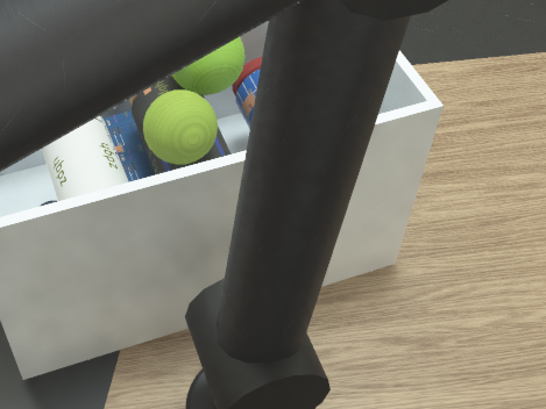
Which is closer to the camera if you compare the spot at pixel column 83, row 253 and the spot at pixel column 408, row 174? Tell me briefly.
The spot at pixel column 83, row 253, it seems.
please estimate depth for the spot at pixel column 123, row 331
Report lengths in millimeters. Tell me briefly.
Maybe 733 mm.
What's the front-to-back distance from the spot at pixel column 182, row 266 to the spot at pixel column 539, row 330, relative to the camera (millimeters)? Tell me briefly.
108 mm more distance.
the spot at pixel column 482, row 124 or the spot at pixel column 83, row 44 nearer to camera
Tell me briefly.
The spot at pixel column 83, row 44 is closer to the camera.
